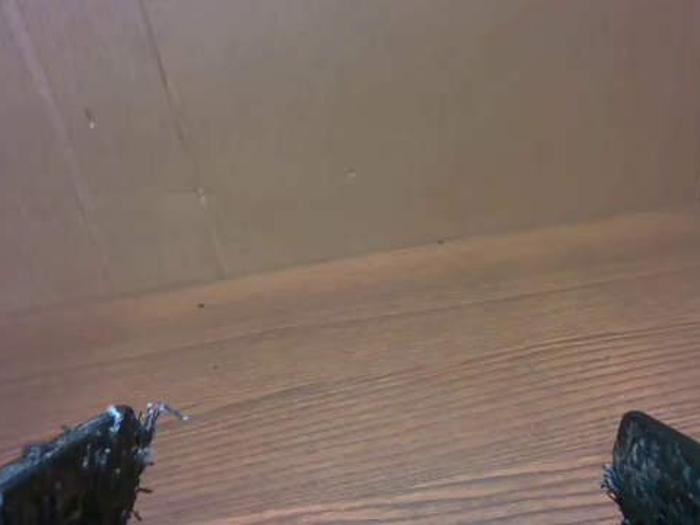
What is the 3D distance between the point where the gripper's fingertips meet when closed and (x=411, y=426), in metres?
0.271

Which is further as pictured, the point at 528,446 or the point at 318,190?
the point at 318,190

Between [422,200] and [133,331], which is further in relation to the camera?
[422,200]

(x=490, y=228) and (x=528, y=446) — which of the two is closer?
(x=528, y=446)

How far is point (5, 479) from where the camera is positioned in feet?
0.222

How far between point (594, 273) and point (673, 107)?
0.874 feet

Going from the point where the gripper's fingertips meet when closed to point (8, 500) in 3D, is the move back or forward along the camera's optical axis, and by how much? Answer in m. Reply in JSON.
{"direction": "back", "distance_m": 0.031}

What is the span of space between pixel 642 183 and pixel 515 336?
0.352 m

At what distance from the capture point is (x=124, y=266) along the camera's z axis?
0.657m

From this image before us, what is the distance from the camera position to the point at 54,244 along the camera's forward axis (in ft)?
2.116

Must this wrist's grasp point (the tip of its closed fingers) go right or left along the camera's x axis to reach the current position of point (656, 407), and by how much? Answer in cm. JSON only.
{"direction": "right", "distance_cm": 20.9}

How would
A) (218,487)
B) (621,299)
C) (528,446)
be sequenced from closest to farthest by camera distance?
(528,446) → (218,487) → (621,299)

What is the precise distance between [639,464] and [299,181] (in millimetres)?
559

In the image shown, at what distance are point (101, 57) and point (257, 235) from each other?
26.7cm

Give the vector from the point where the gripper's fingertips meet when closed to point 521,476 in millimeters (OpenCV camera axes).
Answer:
(101, 101, 196)

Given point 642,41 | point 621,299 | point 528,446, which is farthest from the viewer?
point 642,41

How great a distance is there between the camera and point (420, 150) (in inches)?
23.34

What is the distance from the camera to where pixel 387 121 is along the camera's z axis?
57.9cm

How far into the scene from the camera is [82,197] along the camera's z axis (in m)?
0.619

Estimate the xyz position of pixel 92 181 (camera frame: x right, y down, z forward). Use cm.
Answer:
(-31.9, -10.1, 61.2)

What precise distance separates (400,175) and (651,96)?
1.084 ft

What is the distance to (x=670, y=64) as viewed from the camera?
54.6 centimetres

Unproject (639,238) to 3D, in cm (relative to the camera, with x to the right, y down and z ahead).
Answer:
(34.8, -2.9, 54.1)

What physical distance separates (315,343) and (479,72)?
0.370 m

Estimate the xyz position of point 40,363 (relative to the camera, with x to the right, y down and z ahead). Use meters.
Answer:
(-0.338, 0.111, 0.542)

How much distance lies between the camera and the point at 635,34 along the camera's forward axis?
1.750 ft

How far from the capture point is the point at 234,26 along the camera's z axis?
1.769ft
